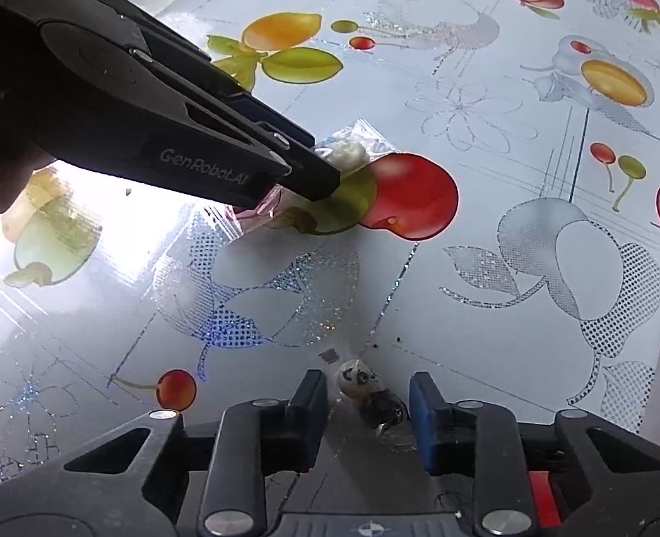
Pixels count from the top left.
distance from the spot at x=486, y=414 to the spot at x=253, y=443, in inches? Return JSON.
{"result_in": 1.8}
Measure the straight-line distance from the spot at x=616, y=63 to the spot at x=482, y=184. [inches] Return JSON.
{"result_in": 7.8}
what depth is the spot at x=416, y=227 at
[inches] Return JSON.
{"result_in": 8.4}
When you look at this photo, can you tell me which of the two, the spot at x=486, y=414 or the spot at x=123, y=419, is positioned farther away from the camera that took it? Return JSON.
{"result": "spot at x=123, y=419"}
